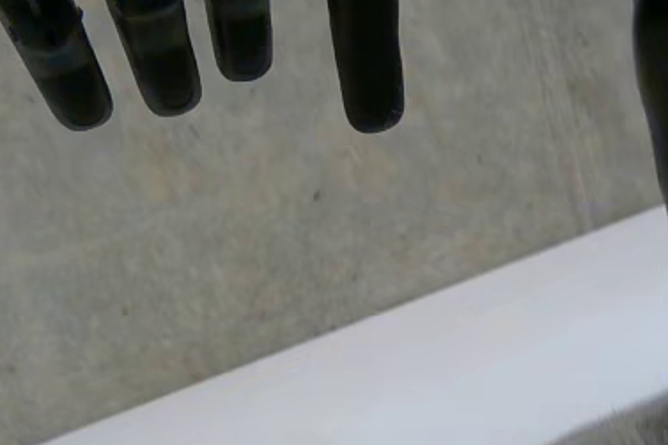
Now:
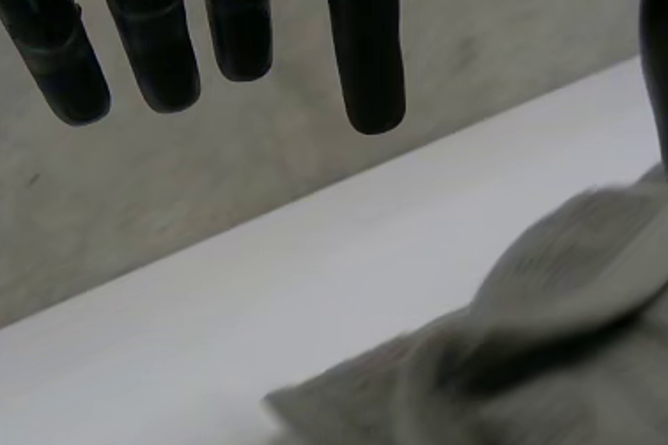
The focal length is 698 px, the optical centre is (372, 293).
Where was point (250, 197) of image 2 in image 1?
[534, 229]
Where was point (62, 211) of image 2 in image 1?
[341, 232]
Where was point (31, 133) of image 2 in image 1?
[320, 147]
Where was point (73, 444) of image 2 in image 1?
out of view
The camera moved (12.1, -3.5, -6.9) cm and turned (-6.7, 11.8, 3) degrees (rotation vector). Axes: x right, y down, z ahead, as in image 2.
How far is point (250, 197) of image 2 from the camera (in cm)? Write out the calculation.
In image 1: (534, 229)
Lens distortion: small
With the camera's turn undone = (534, 229) rotated by (6.7, -11.8, -3) degrees = (383, 143)
Parallax in x = 383 − 250 = 133 px
Pixels from centre = 383 − 372 = 11 px
Depth = (focal length × move right − pixels from centre × move ahead) ÷ parallax = (698 × 12.1 − 11 × (-6.9)) ÷ 133 = (8445.8 − (-75.9)) ÷ 133 = 8521.7 ÷ 133 = 64.1 cm
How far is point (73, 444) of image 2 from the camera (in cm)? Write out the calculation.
In image 1: out of view, so can't triangulate
Depth ≈ 36.7 cm
